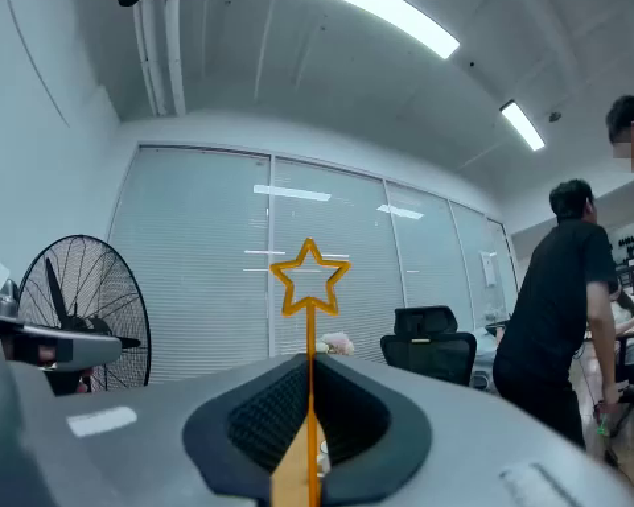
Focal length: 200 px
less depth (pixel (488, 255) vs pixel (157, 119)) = pixel (157, 119)
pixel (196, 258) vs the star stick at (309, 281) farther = the star stick at (309, 281)
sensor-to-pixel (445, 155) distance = 9.3ft
